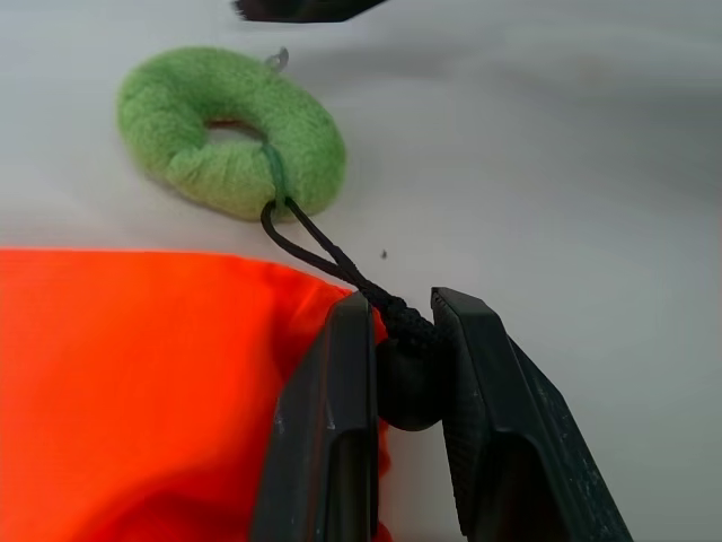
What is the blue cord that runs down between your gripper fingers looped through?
The cord is black, not blue; it's joined to a thin green loop.
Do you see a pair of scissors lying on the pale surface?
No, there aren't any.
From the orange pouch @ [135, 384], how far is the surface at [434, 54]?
approx. 0.176 meters
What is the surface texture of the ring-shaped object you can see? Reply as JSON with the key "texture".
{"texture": "fuzzy"}
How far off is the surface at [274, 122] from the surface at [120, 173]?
approx. 0.054 meters
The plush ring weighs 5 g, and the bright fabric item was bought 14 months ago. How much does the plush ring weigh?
5 g
